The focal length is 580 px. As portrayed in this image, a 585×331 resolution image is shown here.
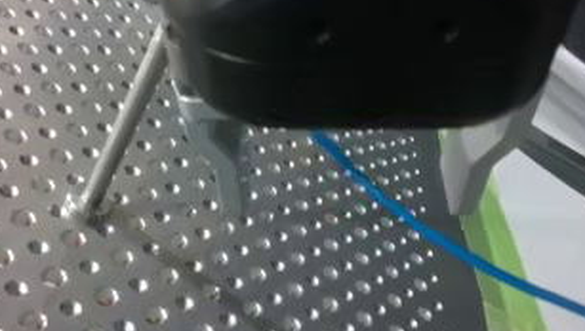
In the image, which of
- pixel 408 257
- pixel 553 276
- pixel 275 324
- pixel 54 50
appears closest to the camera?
pixel 275 324

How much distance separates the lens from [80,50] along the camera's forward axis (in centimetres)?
32.2

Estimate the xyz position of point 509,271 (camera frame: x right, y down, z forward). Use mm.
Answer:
(147, 72, 389)

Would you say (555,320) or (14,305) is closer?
(14,305)

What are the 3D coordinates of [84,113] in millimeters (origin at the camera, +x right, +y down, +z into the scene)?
(-102, -26, 289)

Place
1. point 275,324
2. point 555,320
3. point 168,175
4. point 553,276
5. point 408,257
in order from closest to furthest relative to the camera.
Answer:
1. point 275,324
2. point 168,175
3. point 408,257
4. point 555,320
5. point 553,276

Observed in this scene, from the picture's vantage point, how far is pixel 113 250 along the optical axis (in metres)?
0.243

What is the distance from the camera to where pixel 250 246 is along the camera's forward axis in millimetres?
284

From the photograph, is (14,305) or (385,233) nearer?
(14,305)

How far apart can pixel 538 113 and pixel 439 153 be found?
264 mm

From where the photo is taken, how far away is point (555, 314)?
1.249 ft

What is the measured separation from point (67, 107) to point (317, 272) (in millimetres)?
148

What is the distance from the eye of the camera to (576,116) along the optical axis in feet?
2.379

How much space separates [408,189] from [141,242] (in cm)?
20.3

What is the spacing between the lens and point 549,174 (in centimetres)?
53.4

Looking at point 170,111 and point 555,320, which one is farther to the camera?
point 555,320

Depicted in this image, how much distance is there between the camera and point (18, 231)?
0.744 ft

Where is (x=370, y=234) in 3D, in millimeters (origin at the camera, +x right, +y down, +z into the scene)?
(46, 41, 337)

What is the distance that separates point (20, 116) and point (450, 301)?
24.6 centimetres

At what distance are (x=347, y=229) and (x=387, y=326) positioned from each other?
61mm

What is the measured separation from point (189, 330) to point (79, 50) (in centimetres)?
17.3

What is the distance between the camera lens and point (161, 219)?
270mm

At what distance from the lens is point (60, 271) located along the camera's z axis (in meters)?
0.225
